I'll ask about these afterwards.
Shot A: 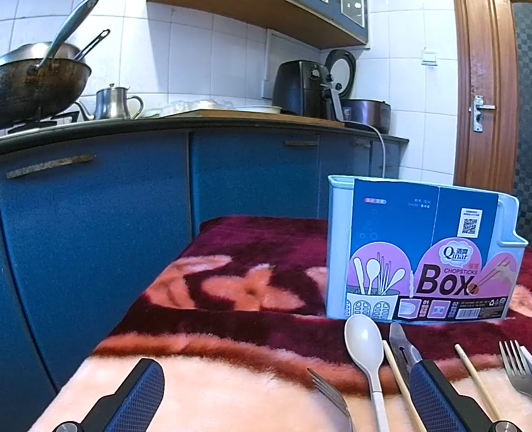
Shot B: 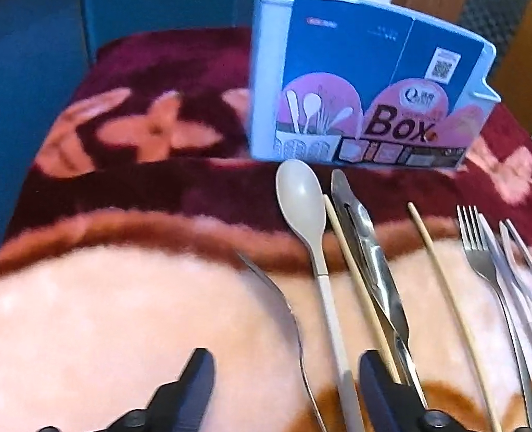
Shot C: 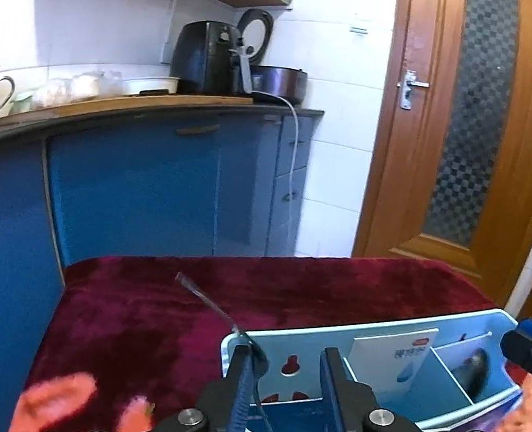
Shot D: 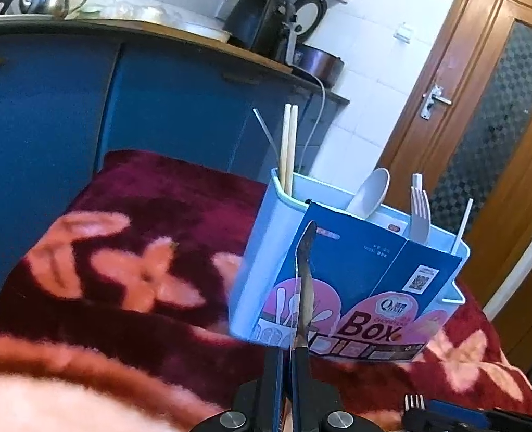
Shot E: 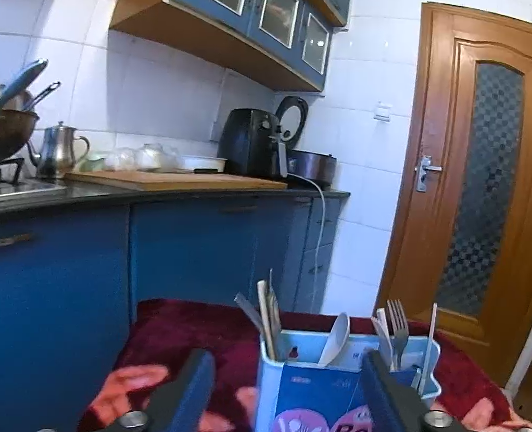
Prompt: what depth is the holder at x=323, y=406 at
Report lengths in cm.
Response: Roughly 23.5cm

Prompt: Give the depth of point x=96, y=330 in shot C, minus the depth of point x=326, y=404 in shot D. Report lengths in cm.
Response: 18.9cm

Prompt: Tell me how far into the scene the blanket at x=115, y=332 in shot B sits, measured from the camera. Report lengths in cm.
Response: Roughly 13.4cm

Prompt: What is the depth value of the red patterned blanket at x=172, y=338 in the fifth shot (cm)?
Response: Roughly 43.8cm

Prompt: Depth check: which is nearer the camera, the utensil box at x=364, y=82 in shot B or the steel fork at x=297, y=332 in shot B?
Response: The steel fork

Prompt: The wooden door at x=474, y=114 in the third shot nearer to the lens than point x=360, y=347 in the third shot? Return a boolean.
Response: False

